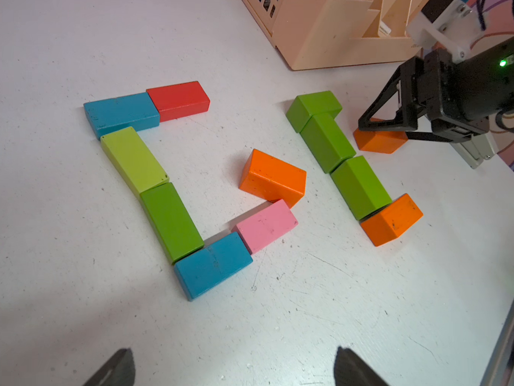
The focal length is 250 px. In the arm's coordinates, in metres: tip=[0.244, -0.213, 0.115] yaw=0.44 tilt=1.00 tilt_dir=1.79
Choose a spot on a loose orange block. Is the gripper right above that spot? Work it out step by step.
Loose orange block: at (272, 178)
Spot straight below the gripper: (186, 365)
Error right in the picture ≈ 0.064 m
Error up in the picture ≈ 0.145 m
Picture right, in the arm's axes = (cos(yaw), sin(yaw)) = (cos(0.44), sin(0.44)) = (0.905, 0.426)
Picture up, in the arm's axes = (-sin(yaw), cos(yaw)) = (-0.426, 0.905)
Move = error right × picture right + error up × picture up = 0.064 × (0.905, 0.426) + 0.145 × (-0.426, 0.905) = (-0.004, 0.158) m
Goal = tip + move = (0.244, -0.213) + (-0.004, 0.158) = (0.240, -0.055) m
Distance to move = √((-0.004)² + 0.158²) = 0.158 m
Lined up (within 0.02 m)? 0.158 ≥ 0.02, so no
